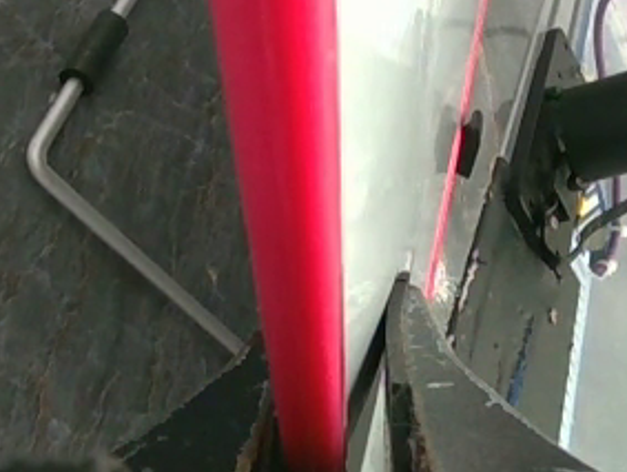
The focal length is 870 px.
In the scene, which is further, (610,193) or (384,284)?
(610,193)

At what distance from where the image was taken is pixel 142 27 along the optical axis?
27.8cm

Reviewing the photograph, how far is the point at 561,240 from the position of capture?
510 millimetres

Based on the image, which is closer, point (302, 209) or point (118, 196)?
point (302, 209)

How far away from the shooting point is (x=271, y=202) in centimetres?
6.5

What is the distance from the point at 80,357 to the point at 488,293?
0.837 feet

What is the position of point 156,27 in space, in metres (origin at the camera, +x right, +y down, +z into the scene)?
(-0.051, -0.068, 0.283)

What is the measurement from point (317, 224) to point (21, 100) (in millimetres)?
187

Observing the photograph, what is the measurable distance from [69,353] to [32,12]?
0.095 m

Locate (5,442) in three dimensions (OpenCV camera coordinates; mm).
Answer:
(-73, 49, 211)

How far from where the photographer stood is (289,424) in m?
0.084

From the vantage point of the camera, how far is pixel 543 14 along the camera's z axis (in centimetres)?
61.2

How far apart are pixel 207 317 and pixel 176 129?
0.061m

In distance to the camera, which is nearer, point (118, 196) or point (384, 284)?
point (384, 284)

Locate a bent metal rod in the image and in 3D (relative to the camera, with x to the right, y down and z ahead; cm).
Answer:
(96, 47), at (-6.3, -5.5, 25.4)

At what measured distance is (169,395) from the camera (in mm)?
255

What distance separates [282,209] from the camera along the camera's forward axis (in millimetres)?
66

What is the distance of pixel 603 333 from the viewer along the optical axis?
0.553 meters
